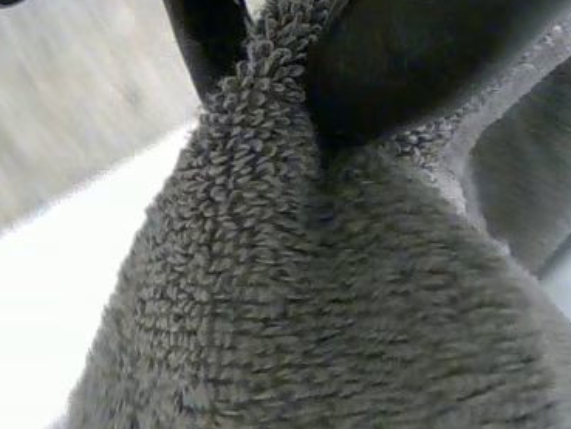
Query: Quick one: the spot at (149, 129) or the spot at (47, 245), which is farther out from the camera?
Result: spot at (149, 129)
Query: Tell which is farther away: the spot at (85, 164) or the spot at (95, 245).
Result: spot at (85, 164)
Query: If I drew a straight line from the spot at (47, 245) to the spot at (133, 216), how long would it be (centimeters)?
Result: 9
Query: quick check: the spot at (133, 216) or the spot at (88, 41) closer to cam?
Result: spot at (133, 216)
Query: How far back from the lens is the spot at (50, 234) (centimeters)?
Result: 60
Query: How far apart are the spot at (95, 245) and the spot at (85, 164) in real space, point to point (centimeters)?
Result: 21
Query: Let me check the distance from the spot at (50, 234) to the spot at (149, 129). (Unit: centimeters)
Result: 22
